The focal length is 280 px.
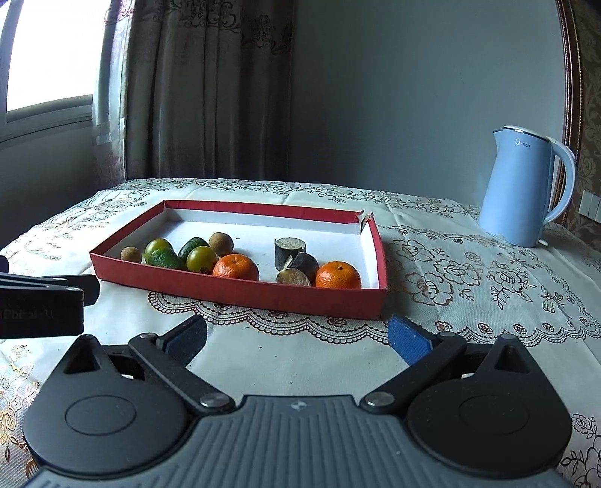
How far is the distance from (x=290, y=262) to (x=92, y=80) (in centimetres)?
93.7

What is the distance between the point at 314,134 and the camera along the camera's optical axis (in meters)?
1.238

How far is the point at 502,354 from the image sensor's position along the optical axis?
67mm

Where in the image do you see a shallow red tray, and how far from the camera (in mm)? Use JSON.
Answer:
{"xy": [240, 295], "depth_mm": 240}

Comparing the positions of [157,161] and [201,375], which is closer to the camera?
[201,375]

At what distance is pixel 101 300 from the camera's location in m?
0.232

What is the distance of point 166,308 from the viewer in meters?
0.238

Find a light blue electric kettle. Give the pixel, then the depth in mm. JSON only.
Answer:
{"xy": [520, 190], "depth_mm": 400}

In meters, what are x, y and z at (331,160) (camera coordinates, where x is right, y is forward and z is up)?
(0.157, 1.241, 0.412)

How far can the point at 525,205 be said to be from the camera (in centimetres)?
40.1

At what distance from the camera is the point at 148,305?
0.779 feet

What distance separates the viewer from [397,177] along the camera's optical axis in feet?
3.660

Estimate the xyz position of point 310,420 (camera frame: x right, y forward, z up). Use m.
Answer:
(0.003, 0.050, -0.035)

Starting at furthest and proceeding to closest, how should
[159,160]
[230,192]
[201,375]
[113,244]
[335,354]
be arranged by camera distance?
[159,160] → [230,192] → [113,244] → [335,354] → [201,375]

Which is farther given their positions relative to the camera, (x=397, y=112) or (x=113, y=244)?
(x=397, y=112)

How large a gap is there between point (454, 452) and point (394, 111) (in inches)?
48.02

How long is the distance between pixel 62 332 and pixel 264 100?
4.069 ft

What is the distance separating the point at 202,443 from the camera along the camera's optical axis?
42 mm

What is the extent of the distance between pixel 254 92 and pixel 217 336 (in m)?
1.153
